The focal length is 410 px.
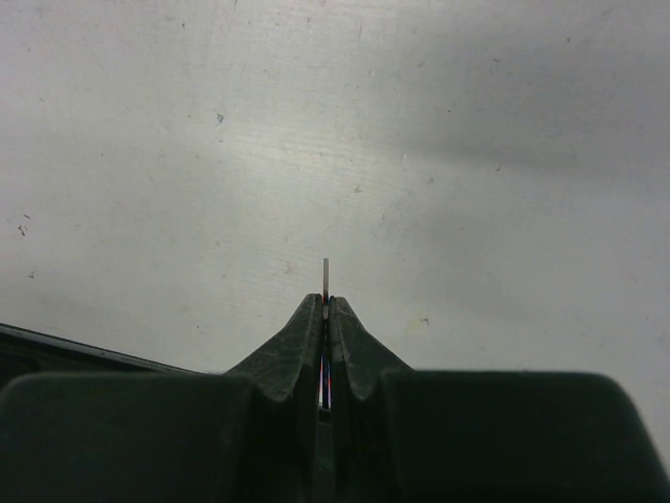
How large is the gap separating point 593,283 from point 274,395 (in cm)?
27.3

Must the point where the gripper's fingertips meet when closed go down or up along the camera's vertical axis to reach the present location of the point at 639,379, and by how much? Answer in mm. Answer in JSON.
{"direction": "down", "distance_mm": 71}

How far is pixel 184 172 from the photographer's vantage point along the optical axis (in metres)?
0.271

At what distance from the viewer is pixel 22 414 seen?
0.031 meters

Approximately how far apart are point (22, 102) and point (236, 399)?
0.327 m

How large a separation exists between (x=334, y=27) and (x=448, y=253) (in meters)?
0.148

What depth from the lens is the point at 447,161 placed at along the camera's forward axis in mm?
237

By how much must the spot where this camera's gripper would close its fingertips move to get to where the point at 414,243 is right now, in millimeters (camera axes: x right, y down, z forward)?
(55, -23, 116)

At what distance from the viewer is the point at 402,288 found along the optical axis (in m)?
0.282

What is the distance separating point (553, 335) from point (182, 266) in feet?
0.877

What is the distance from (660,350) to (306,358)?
29.0 cm

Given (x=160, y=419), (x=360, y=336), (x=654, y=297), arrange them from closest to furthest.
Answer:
(x=160, y=419) → (x=360, y=336) → (x=654, y=297)

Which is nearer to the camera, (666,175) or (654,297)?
(666,175)

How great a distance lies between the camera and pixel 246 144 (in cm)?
25.4

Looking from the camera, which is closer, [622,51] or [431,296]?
[622,51]

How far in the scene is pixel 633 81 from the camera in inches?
7.96

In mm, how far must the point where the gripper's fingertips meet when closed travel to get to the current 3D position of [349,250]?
129

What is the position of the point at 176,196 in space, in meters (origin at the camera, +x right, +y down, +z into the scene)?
(-0.107, -0.037, 0.280)

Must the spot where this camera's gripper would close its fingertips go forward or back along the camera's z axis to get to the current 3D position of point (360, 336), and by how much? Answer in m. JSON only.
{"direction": "back", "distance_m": 0.050}

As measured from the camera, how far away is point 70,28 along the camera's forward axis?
241 millimetres

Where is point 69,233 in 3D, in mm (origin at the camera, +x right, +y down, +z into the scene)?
(-202, -13, 313)

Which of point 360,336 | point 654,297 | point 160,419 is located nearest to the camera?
point 160,419

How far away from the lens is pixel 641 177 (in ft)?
0.727

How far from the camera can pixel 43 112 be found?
0.269 m

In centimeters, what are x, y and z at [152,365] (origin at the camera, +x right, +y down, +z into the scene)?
(-16.1, 10.3, 36.6)

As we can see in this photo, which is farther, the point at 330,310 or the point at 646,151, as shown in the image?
the point at 646,151

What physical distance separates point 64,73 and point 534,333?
13.73 inches
